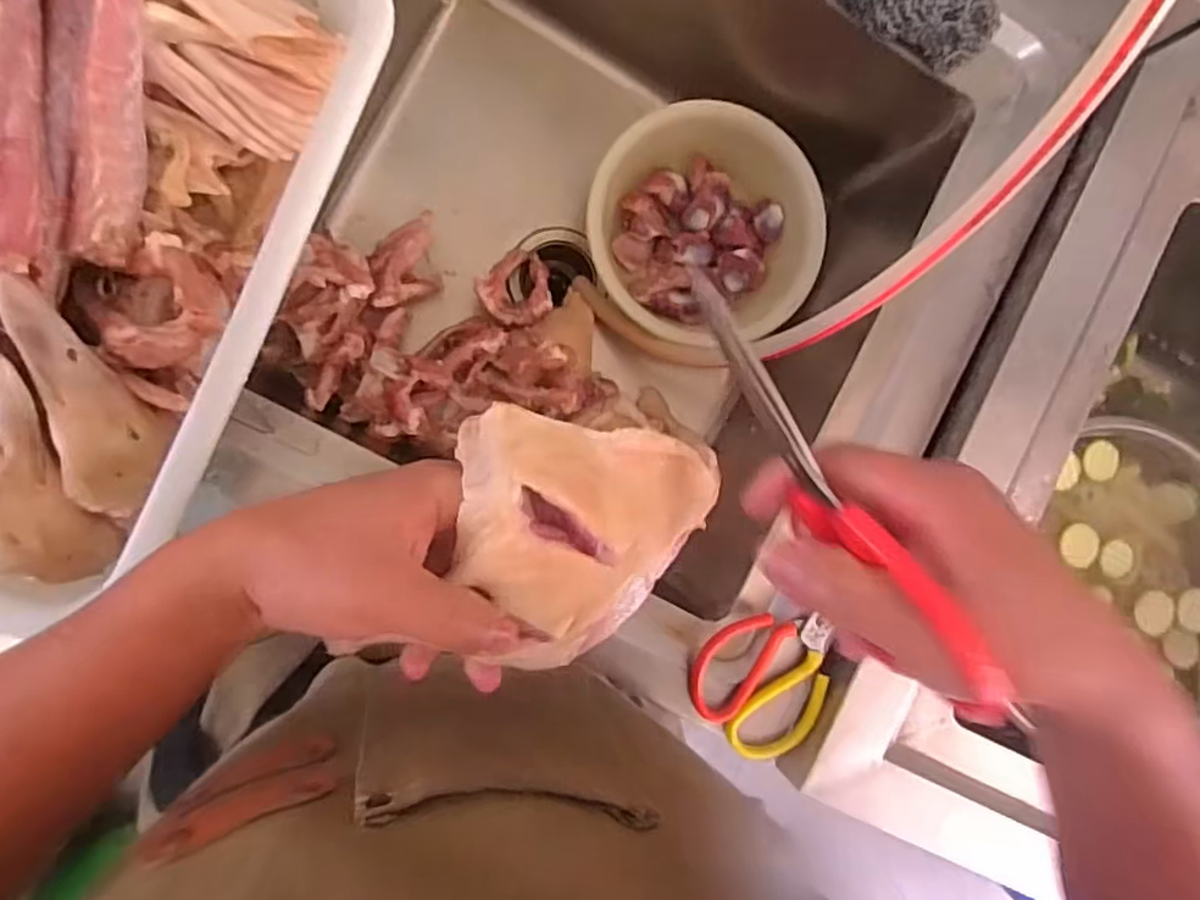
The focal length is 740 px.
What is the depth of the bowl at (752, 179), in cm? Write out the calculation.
Endpoints: (705, 99), (705, 347)
Real size ≈ 27.1 cm
Size in the image = 347 - 99 = 248 px
Distance from the camera = focal length · real size / size in the image = 740 · 27.1 / 248 = 80.9 cm
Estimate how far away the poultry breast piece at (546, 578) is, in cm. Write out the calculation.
Endpoints: (459, 502), (717, 499)
Real size ≈ 10.1 cm
Size in the image = √((717 - 459)² + (502 - 499)²) = 258 px
Distance from the camera = focal length · real size / size in the image = 740 · 10.1 / 258 = 29.0 cm
